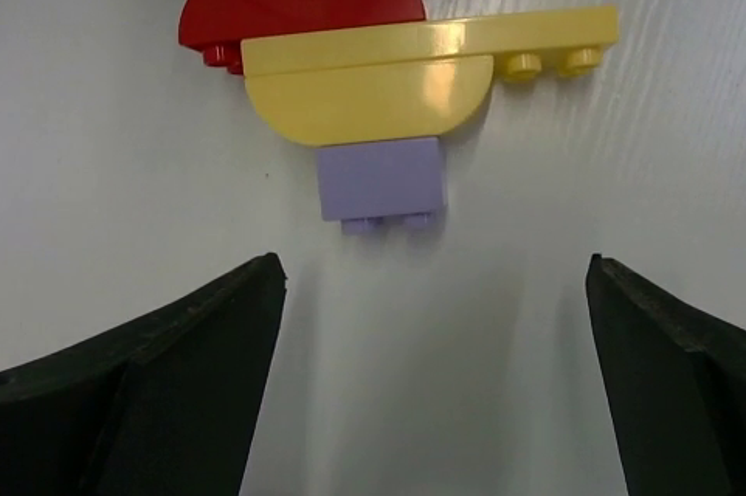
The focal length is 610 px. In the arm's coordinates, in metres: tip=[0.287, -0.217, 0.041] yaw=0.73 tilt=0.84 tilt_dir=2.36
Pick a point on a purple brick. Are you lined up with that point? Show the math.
Purple brick: pixel (373, 182)
Going straight down, the gripper lands at: (445, 256)
Gap right in the image ≈ -0.015 m
Gap up in the image ≈ 0.023 m
Image right, in the arm's axes = (cos(yaw), sin(yaw)) = (cos(0.73), sin(0.73)) = (0.745, 0.667)
Image up, in the arm's axes = (-sin(yaw), cos(yaw)) = (-0.667, 0.745)
Move = gap right × image right + gap up × image up = -0.015 × (0.745, 0.667) + 0.023 × (-0.667, 0.745) = (-0.027, 0.007) m
Goal = tip + move = (0.287, -0.217) + (-0.027, 0.007) = (0.260, -0.210) m
Length of the move = √((-0.027)² + 0.007²) = 0.028 m
Lined up (within 0.02 m)? 0.028 ≥ 0.02, so no
